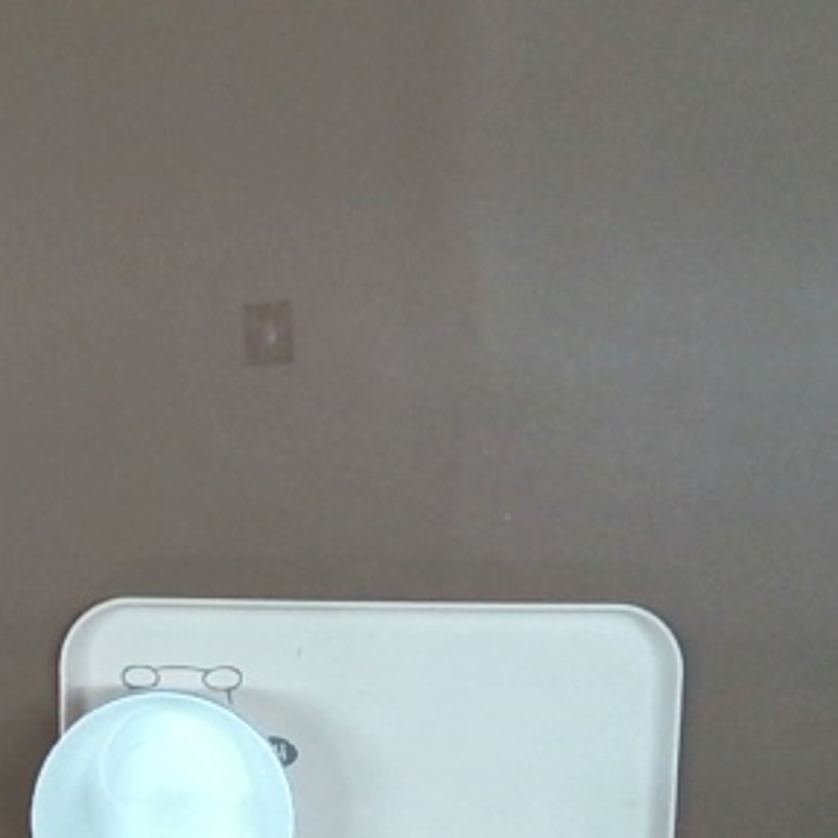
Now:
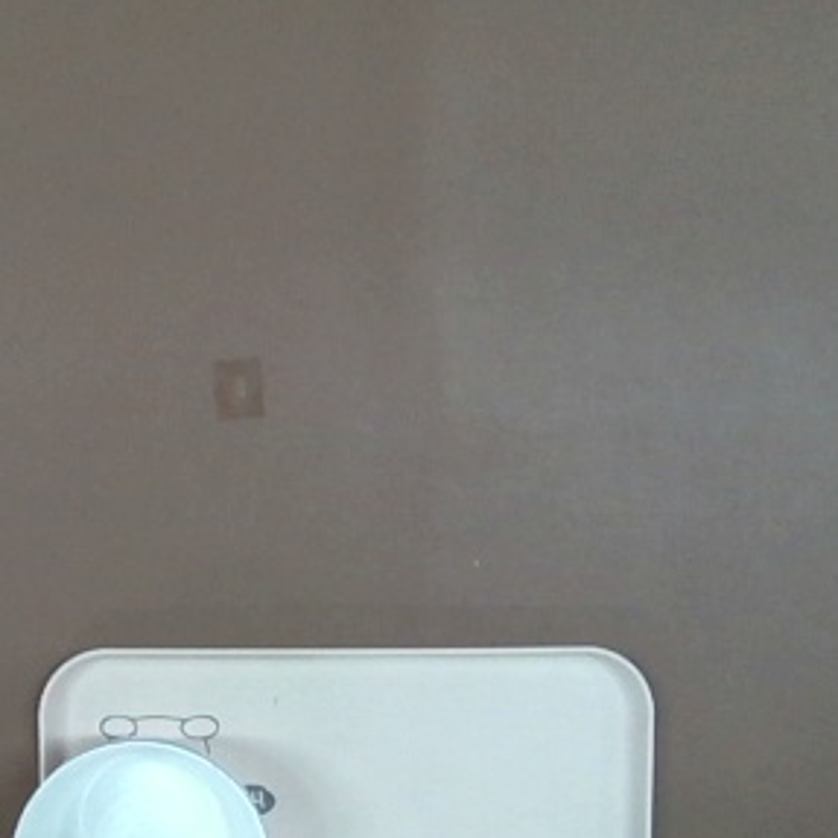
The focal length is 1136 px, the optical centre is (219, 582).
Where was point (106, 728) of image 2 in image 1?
[128, 678]
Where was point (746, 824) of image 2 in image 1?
[770, 785]
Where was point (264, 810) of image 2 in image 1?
[286, 762]
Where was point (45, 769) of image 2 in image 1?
[66, 718]
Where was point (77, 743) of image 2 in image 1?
[99, 692]
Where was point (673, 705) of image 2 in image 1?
[701, 663]
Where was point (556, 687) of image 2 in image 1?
[584, 644]
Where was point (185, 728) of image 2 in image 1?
[207, 679]
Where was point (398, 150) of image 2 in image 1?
[438, 87]
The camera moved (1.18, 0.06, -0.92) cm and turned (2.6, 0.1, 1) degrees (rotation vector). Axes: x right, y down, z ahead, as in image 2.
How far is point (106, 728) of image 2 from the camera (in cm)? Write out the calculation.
Same point in image 1: (128, 678)
Lens distortion: small
With the camera's turn undone = (128, 678) rotated by (-2.6, -0.1, -1) degrees = (128, 732)
Disparity in x = 128 − 106 = 22 px
Pixels from centre = 128 − 219 = -91 px
Depth = (focal length × move right − pixels from centre × move ahead) ÷ disparity = (1136 × 1.18 − (-91) × (-0.92)) ÷ 22 = (1340.48 − 83.72) ÷ 22 = 1256.76 ÷ 22 = 57.1 cm
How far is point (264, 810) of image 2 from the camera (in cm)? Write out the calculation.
Same point in image 1: (286, 762)
Lens distortion: small
With the camera's turn undone = (286, 762) rotated by (-2.6, -0.1, -1) degrees = (288, 814)
Disparity in x = 288 − 264 = 24 px
Pixels from centre = 288 − 219 = 69 px
Depth = (focal length × move right − pixels from centre × move ahead) ÷ disparity = (1136 × 1.18 − 69 × (-0.92)) ÷ 24 = (1340.48 − (-63.48)) ÷ 24 = 1403.96 ÷ 24 = 58.5 cm
